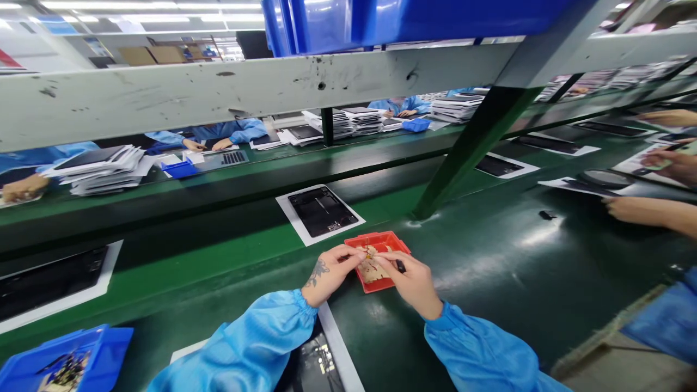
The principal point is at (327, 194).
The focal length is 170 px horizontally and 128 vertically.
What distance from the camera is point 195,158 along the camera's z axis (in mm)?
968

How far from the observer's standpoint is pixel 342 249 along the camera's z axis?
31.2cm

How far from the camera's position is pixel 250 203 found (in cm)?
64.0

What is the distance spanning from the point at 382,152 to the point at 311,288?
1.07 meters

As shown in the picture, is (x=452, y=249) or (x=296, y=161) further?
(x=296, y=161)

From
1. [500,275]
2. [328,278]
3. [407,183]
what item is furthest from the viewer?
[407,183]

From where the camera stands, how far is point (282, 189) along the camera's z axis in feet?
2.29

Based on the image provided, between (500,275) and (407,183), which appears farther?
(407,183)

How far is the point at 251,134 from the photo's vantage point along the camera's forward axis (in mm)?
1075

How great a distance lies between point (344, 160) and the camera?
1.06 meters

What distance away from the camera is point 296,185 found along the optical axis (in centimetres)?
71.4

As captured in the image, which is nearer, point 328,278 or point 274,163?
point 328,278

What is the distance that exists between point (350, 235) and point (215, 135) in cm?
126.4

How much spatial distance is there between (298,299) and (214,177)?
83.3 centimetres

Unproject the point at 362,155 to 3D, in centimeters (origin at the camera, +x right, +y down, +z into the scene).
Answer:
(22.2, -32.4, 108.1)

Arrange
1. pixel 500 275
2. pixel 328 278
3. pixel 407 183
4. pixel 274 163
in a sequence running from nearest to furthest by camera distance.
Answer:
pixel 328 278, pixel 500 275, pixel 407 183, pixel 274 163

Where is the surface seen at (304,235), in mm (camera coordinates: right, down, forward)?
(-65, 157, 501)

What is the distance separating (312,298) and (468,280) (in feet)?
1.16

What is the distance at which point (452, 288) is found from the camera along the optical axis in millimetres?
366

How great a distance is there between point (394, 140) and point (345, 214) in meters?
0.86

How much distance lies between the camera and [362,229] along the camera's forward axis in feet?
1.66

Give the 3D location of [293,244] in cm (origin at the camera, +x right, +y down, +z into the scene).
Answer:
(-9.2, 18.2, 47.7)

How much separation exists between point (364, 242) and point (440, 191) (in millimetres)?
246
